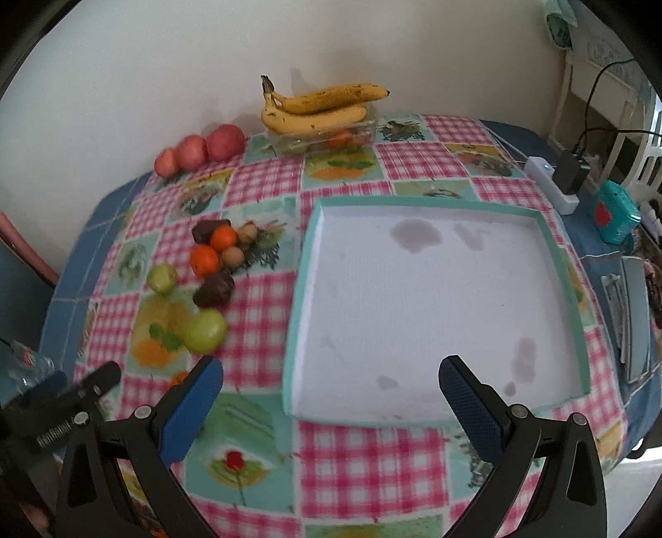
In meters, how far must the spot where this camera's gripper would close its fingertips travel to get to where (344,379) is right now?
0.096

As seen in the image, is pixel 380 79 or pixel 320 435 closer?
pixel 320 435

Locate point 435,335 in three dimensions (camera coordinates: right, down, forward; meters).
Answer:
(0.098, 0.047, 0.218)

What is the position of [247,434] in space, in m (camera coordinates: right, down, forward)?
(-0.076, 0.138, 0.197)

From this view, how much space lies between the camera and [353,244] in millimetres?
282

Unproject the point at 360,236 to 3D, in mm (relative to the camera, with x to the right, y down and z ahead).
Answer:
(36, -56, 287)

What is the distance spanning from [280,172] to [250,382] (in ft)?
1.017

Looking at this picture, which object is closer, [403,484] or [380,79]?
[403,484]

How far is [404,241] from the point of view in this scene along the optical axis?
27.5cm

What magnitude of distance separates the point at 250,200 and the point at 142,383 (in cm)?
29.4

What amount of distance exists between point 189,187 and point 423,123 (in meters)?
0.477

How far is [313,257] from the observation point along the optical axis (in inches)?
10.88

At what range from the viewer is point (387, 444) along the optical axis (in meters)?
0.179

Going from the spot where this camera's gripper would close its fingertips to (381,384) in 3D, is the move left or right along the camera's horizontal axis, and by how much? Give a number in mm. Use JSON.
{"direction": "right", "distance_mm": 44}

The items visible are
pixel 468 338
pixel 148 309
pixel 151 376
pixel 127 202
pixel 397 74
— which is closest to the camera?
pixel 468 338

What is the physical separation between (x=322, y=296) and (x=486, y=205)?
22.6 centimetres

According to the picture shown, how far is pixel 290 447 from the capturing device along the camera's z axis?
0.188 metres

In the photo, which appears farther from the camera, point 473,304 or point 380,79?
point 380,79

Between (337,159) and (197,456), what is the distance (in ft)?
1.440

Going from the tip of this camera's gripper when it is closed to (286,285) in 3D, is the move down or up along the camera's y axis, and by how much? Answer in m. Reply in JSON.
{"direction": "up", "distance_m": 0.036}

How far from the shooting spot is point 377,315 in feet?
0.777

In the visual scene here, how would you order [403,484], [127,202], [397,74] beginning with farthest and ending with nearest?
[127,202]
[397,74]
[403,484]

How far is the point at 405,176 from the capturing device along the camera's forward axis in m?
0.324

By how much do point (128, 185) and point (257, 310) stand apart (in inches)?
25.25

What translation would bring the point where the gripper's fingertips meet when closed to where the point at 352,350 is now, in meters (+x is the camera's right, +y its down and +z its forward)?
(0.019, 0.023, 0.095)

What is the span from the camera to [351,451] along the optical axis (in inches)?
7.08

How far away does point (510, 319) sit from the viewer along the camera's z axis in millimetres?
211
